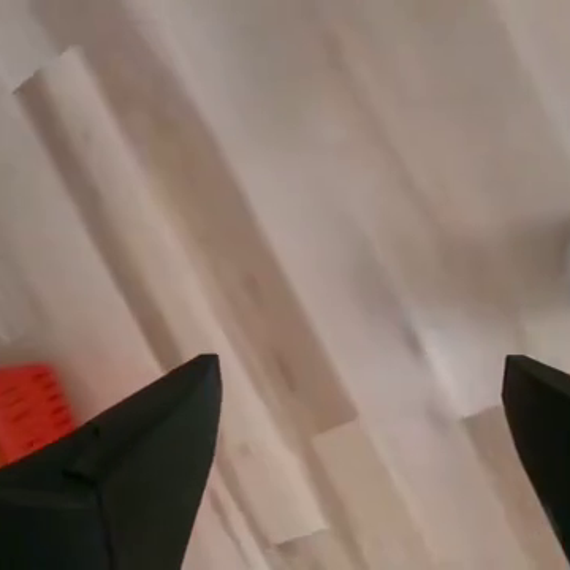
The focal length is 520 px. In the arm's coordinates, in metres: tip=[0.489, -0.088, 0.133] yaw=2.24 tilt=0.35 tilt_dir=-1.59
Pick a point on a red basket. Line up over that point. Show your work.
Red basket: at (11, 401)
Where the gripper would land: (421, 288)
Gap right in the picture ~ -0.196 m
Gap up in the picture ~ -0.058 m
Picture right, in the arm's axes = (cos(yaw), sin(yaw)) = (cos(2.24), sin(2.24)) = (-0.620, 0.784)
Picture up, in the arm's axes = (-sin(yaw), cos(yaw)) = (-0.784, -0.620)
Move = gap right * picture right + gap up * picture up = -0.196 * (-0.620, 0.784) + (-0.058) * (-0.784, -0.620) = (0.167, -0.118) m
Target = tip + move = (0.489, -0.088) + (0.167, -0.118) = (0.656, -0.206) m
Distance to move = sqrt(0.167**2 + (-0.118)**2) = 0.204 m
Already lined up (within 0.02 m)? 0.204 >= 0.02, so no
